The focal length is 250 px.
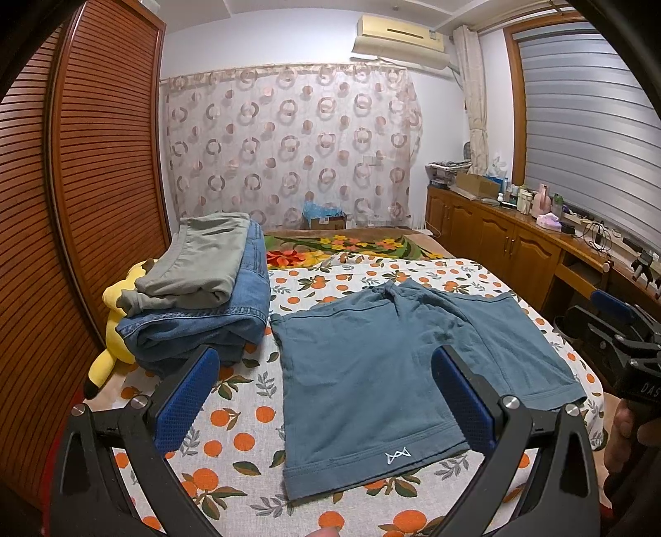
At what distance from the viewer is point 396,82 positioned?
163.4cm

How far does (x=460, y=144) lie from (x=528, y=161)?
768 millimetres

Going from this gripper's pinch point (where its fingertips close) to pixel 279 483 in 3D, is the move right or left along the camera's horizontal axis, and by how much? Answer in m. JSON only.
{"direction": "left", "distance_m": 0.036}

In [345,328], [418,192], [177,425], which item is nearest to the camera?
[177,425]

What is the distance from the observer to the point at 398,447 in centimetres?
18.4

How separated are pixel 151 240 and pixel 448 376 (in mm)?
1253

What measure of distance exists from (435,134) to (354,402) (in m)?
2.380

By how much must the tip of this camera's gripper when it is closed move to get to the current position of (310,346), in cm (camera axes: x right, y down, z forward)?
(-1.5, 5.1, 17.8)

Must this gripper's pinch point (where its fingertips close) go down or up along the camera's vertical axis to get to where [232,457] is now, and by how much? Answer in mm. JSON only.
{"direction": "down", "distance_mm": 129}

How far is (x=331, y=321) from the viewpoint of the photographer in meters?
0.357

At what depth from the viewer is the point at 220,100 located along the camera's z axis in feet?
5.279

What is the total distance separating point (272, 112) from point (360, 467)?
2.185m

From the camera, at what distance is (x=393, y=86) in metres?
1.654

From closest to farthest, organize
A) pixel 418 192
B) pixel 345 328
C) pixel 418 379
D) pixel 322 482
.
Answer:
pixel 322 482 → pixel 418 379 → pixel 345 328 → pixel 418 192

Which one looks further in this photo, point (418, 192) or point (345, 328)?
point (418, 192)

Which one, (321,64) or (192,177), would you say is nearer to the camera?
(321,64)

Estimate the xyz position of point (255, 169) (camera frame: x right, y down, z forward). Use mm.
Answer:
(-559, -881, 1918)

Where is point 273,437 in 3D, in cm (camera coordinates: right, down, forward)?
(-4.6, 15.1, 20.2)

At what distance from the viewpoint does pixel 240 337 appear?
266mm

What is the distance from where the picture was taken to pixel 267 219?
2.107m

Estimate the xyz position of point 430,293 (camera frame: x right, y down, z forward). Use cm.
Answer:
(17.3, 2.6, 38.4)

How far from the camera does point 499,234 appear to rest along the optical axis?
132.2 cm

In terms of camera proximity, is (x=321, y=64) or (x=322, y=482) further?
(x=321, y=64)

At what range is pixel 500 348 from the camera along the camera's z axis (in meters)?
0.278

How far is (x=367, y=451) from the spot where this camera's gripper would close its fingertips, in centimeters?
13.6

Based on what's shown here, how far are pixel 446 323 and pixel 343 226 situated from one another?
1.719 meters

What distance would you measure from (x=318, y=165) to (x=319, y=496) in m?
2.104
